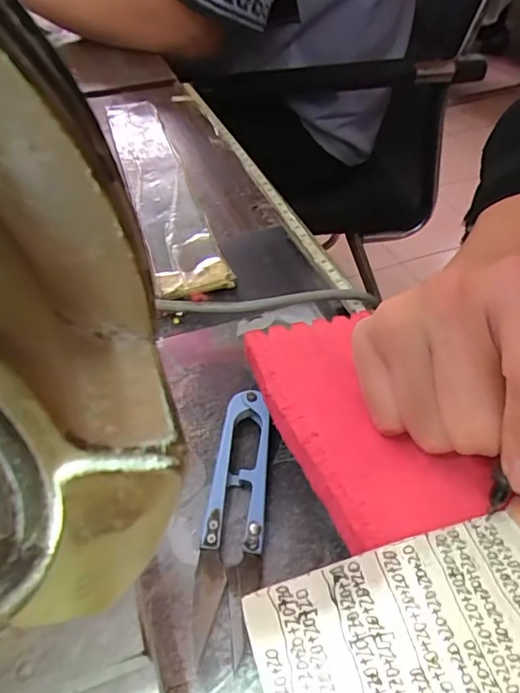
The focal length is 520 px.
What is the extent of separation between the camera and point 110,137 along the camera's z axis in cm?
42.5

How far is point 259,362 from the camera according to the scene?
0.754 ft

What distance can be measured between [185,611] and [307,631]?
5.3 centimetres

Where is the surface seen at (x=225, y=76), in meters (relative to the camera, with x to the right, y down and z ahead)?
(-0.039, -0.304, 0.588)

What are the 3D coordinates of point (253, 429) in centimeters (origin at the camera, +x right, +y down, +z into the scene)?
(-0.3, 3.6, 23.0)

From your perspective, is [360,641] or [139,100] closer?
[360,641]

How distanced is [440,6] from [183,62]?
43.2cm

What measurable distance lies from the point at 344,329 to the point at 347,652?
14.7cm

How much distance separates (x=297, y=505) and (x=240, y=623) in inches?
1.89

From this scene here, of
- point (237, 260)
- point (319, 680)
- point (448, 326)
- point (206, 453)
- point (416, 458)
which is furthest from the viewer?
point (237, 260)

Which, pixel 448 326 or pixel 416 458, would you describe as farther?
pixel 416 458

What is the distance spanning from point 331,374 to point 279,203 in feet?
0.573

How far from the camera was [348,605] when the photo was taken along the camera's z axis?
0.486 ft

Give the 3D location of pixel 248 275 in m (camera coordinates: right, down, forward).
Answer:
(-0.007, -0.041, 0.300)

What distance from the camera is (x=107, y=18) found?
492mm

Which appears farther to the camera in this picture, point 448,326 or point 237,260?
point 237,260

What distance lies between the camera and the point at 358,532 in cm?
16.8

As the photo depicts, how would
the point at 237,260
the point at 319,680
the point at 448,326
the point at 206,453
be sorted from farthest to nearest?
the point at 237,260 > the point at 206,453 > the point at 448,326 > the point at 319,680

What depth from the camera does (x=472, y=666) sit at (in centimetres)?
14.1

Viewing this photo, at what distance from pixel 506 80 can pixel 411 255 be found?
1062 mm

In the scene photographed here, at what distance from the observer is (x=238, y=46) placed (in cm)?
53.4

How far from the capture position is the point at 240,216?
350 millimetres

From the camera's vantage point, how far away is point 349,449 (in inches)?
7.62
